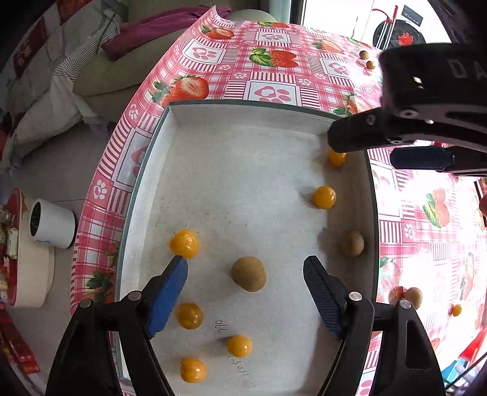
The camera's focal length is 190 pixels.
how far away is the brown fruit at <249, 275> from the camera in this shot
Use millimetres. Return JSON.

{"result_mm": 126}

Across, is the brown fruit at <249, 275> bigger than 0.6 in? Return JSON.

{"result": true}

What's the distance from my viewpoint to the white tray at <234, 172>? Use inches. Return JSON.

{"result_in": 7.0}

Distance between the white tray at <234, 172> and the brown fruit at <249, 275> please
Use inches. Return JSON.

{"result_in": 3.8}

